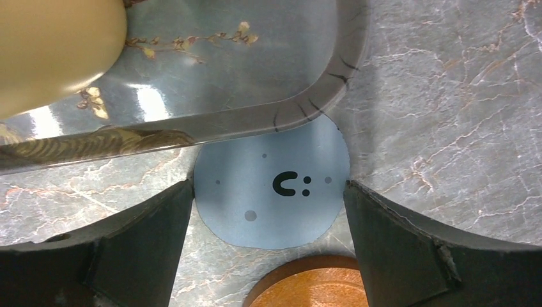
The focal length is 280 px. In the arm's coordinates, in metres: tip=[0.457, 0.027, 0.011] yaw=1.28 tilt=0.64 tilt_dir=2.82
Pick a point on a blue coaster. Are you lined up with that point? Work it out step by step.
Blue coaster: at (271, 192)
Spot straight below the gripper: (266, 184)
Offset right in the picture: about 0.003 m
Offset up in the picture: about -0.005 m
Picture right, in the arm's axes = (cos(yaw), sin(yaw)) = (cos(1.28), sin(1.28)) = (0.287, 0.958)
Picture up, in the arm's axes = (-sin(yaw), cos(yaw)) = (-0.958, 0.287)
Move = offset right * picture right + offset up * picture up = 0.003 * (0.287, 0.958) + (-0.005) * (-0.958, 0.287) = (0.006, 0.001) m
Target = tip + move = (0.457, 0.027) + (0.006, 0.001) = (0.463, 0.028) m
Length of the move = sqrt(0.006^2 + 0.001^2) = 0.006 m
Lined up (within 0.02 m)? 0.006 < 0.02, so yes
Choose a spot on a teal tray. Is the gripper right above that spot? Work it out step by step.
Teal tray: at (256, 121)
Spot straight below the gripper: (266, 184)
Offset right in the picture: about -0.004 m
Offset up in the picture: about 0.035 m
Picture right, in the arm's axes = (cos(yaw), sin(yaw)) = (cos(1.28), sin(1.28)) = (0.287, 0.958)
Picture up, in the arm's axes = (-sin(yaw), cos(yaw)) = (-0.958, 0.287)
Move = offset right * picture right + offset up * picture up = -0.004 * (0.287, 0.958) + 0.035 * (-0.958, 0.287) = (-0.035, 0.006) m
Target = tip + move = (0.457, 0.027) + (-0.035, 0.006) = (0.422, 0.033) m
Length of the move = sqrt((-0.035)^2 + 0.006^2) = 0.036 m
Lined up (within 0.02 m)? 0.036 >= 0.02, so no
